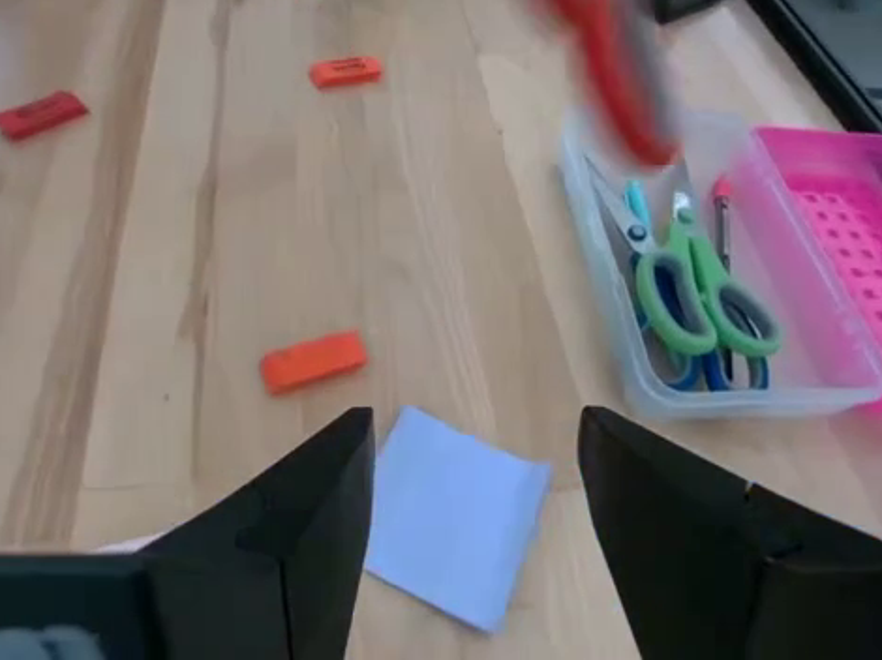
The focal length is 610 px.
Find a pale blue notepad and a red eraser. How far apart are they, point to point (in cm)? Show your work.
Pale blue notepad: pixel (458, 492), depth ≈ 27.2 cm
Red eraser: pixel (42, 115), depth ≈ 36.2 cm
Offset in the image plane ≈ 31.7 cm
Depth offset = 36.2 - 27.2 = 9.0 cm
Distance = √(offset in the image plane² + depth offset²) = √(31.7² + 9.0²) = 33.0 cm
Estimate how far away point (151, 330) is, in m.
0.299
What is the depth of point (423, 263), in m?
0.349
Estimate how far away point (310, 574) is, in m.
0.066
